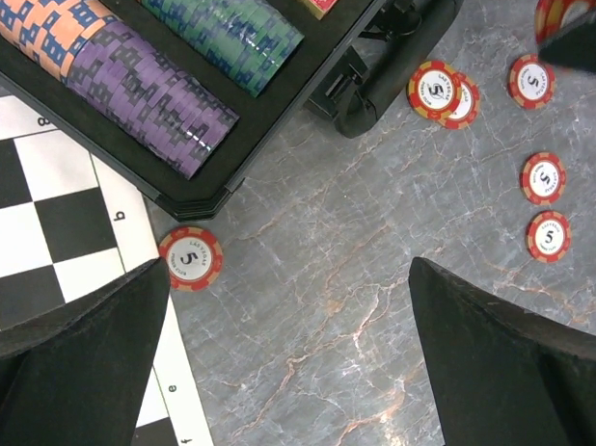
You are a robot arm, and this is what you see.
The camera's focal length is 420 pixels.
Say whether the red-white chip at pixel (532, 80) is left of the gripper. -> Nope
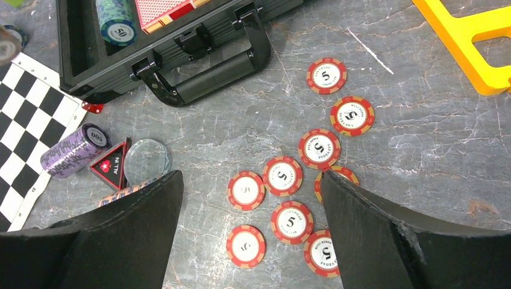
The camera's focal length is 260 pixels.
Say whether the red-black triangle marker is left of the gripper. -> Yep
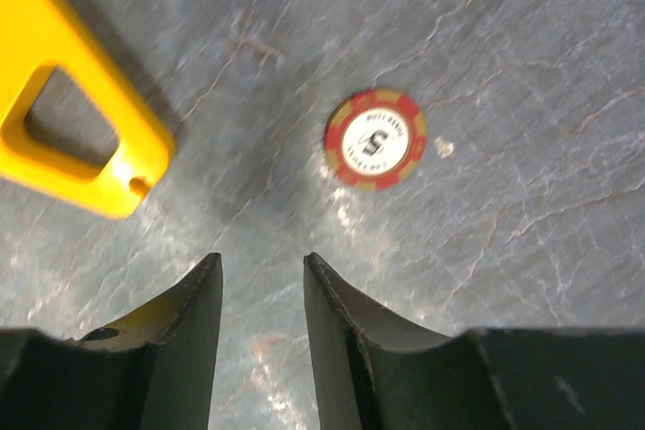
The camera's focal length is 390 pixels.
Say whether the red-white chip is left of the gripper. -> Nope
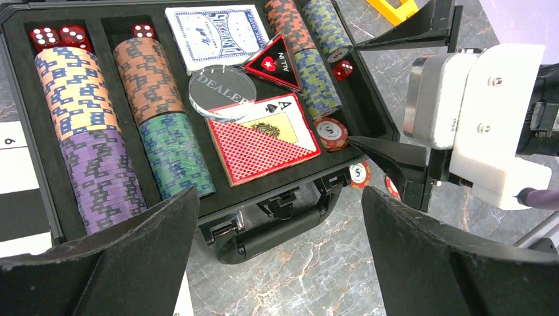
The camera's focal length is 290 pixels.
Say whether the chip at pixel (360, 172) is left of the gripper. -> Nope
